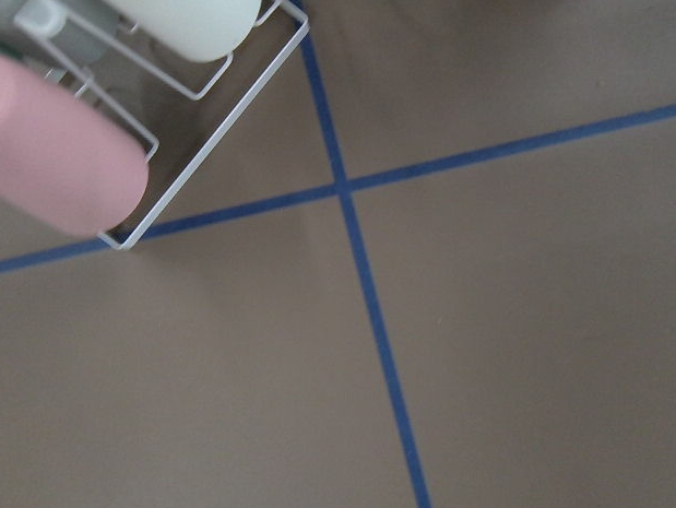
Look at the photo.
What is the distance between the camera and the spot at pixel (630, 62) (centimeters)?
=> 37.8 centimeters
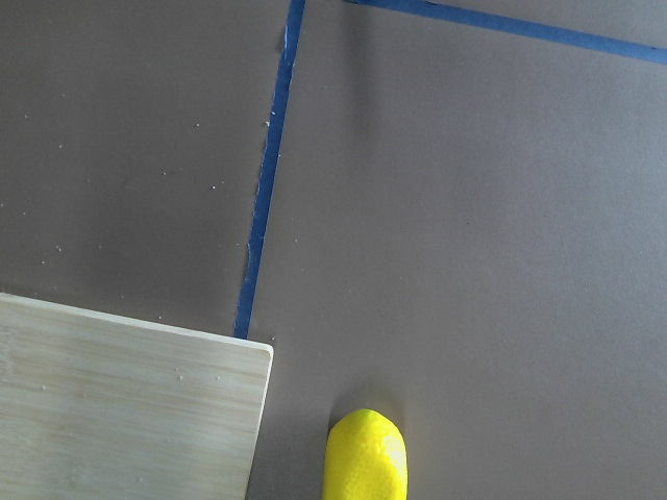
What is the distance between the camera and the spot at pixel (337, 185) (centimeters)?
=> 33.0 centimeters
